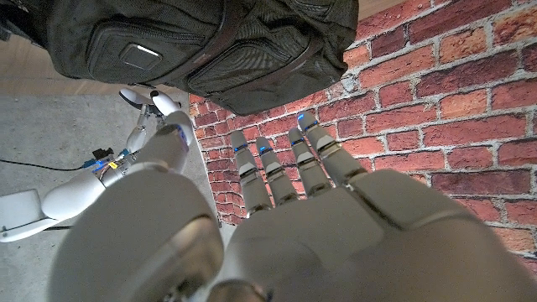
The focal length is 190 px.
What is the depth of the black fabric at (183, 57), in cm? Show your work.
Physical span ≈ 42.8 cm
Edges: (51, 57), (341, 57)
Span in the image = 341 − 51 = 290 px
Distance = focal length × physical span ÷ span in the image = 190 × 42.8 ÷ 290 = 28.0 cm
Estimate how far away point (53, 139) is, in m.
0.756
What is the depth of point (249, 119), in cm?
90.5
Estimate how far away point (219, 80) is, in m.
0.347
